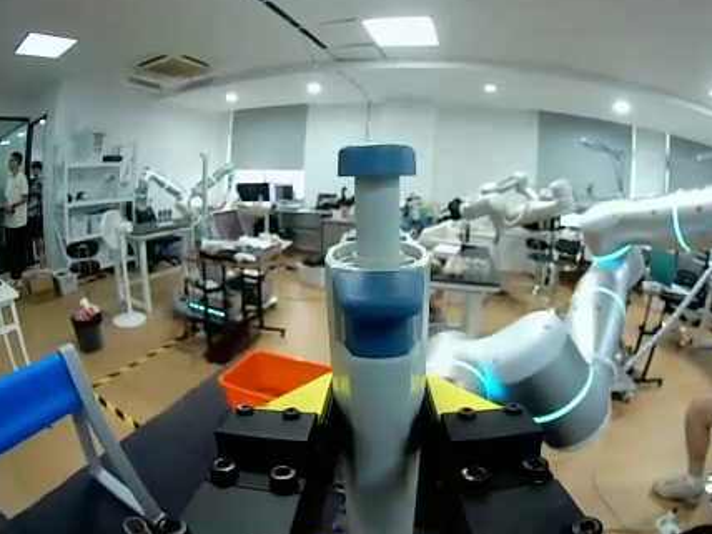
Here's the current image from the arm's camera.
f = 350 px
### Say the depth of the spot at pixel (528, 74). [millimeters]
Roughly 2990 millimeters.

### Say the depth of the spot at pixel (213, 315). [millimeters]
Roughly 2551 millimeters.

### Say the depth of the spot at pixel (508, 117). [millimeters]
Roughly 4525 millimeters.

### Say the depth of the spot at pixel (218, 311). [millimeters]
Roughly 2546 millimeters.

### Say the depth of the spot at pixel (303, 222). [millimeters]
Roughly 5613 millimeters.

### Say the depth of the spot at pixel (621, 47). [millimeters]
Roughly 1964 millimeters.

